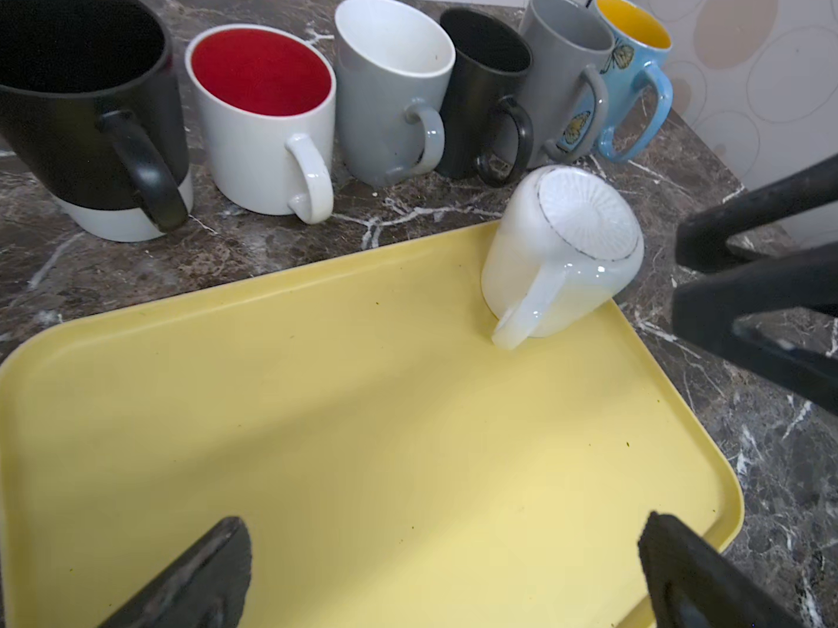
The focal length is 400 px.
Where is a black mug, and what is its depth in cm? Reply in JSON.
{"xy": [53, 47], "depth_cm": 21.0}
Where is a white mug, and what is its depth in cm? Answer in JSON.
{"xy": [567, 249], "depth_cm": 22.9}
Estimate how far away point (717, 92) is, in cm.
59.7
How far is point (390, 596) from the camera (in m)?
0.200
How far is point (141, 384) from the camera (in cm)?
21.0
